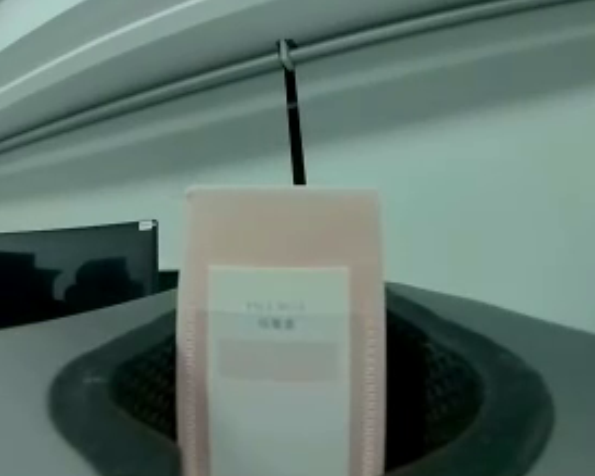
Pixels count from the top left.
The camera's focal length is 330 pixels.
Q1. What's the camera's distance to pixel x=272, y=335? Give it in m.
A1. 0.087 metres from the camera.

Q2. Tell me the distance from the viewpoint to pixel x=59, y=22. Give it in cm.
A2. Around 84.2 centimetres.

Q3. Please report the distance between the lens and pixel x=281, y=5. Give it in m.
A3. Roughly 0.685 metres from the viewpoint.

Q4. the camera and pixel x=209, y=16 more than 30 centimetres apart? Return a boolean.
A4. True

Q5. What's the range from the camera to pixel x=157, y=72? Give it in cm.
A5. Close to 91.0 centimetres.

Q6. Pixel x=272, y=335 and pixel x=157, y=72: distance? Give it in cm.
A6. I'd say 107.9 centimetres.

